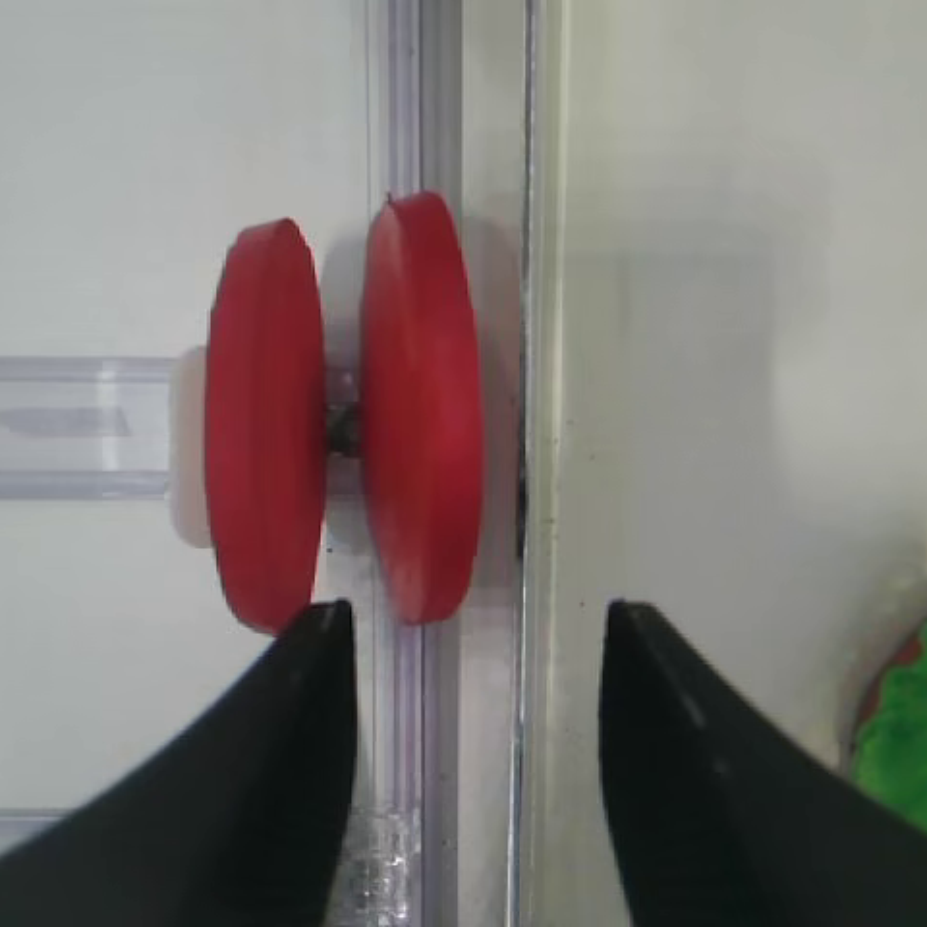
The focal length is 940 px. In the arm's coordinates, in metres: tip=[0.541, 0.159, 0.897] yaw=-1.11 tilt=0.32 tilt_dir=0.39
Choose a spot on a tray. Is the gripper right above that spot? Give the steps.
Tray: pixel (535, 582)
Going straight down, the gripper lands at: (473, 569)
Error right in the picture ≈ 0.018 m
Error up in the picture ≈ -0.018 m
Picture right, in the arm's axes = (cos(yaw), sin(yaw)) = (cos(-1.11), sin(-1.11)) = (0.445, -0.896)
Picture up, in the arm's axes = (-sin(yaw), cos(yaw)) = (0.896, 0.445)
Move = error right × picture right + error up × picture up = 0.018 × (0.445, -0.896) + (-0.018) × (0.896, 0.445) = (-0.008, -0.024) m
Target = tip + move = (0.541, 0.159) + (-0.008, -0.024) = (0.533, 0.135) m
Distance to move = √((-0.008)² + (-0.024)²) = 0.025 m
Lined up (within 0.02 m)? 0.025 ≥ 0.02, so no
